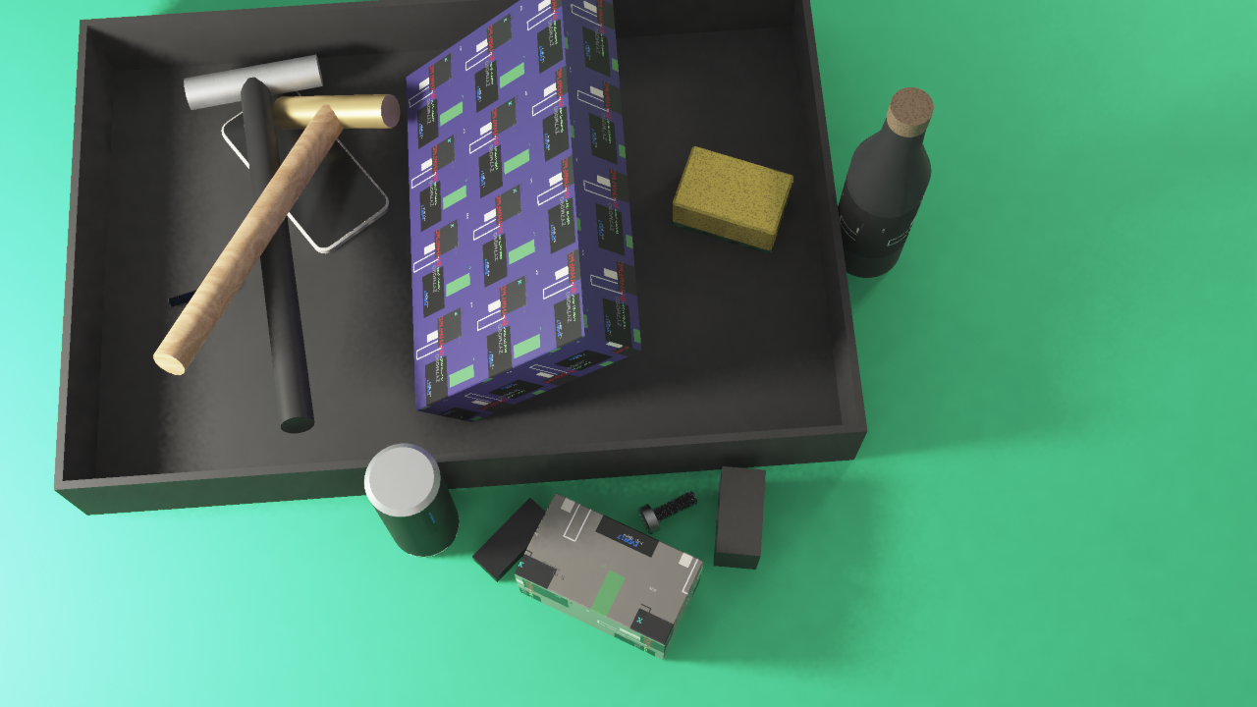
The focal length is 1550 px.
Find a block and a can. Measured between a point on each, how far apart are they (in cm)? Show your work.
Block: at (739, 517), depth ~ 115.8 cm
Can: at (412, 500), depth ~ 107.4 cm
Offset across the image ~ 23.3 cm
Depth offset = 115.8 - 107.4 = 8.4 cm
Total distance = sqrt(offset across the image**2 + depth offset**2) = sqrt(23.3**2 + 8.4**2) = 24.8 cm
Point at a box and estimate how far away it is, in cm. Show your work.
Pixel: (609, 575)
Edge pixels: (531, 539), (684, 611)
Apparent size = sqrt((684 - 531)**2 + (611 - 539)**2) = 169 px
True size ~ 12.2 cm
Depth = focal length * true size / apparent size = 1550 * 12.2 / 169 = 111.9 cm
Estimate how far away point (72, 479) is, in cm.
116.1
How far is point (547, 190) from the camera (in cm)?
113.0
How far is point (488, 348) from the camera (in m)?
1.143
